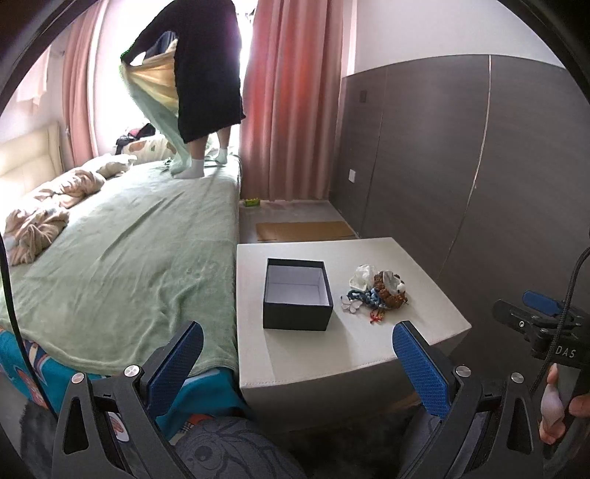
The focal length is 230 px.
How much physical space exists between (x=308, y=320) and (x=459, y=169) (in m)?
0.81

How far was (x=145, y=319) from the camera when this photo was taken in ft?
1.07

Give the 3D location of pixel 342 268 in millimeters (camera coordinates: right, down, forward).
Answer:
(101, 29, 501)

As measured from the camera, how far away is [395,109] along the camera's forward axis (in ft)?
3.18

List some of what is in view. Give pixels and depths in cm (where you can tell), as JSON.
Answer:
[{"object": "open black box", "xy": [297, 295], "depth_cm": 41.5}, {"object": "person", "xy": [207, 74]}, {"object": "low white bench", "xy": [354, 354], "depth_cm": 31.5}, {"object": "bed", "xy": [122, 258], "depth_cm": 45.6}]

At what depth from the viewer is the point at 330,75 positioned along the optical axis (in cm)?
136.5

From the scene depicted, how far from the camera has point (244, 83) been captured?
4.238 ft

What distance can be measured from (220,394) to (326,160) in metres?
1.87

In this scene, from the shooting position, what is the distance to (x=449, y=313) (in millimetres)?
382

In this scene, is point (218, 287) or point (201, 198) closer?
point (218, 287)

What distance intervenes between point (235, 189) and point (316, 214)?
962 millimetres

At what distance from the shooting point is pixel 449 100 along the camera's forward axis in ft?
1.99

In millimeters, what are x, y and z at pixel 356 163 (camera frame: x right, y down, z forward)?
(429, -662, 1490)

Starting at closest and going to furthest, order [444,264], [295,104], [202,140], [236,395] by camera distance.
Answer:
[236,395] → [444,264] → [202,140] → [295,104]

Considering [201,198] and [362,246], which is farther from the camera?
[201,198]

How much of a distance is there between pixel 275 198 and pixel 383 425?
5.820ft

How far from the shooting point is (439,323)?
0.36 metres

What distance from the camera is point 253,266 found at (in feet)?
1.58
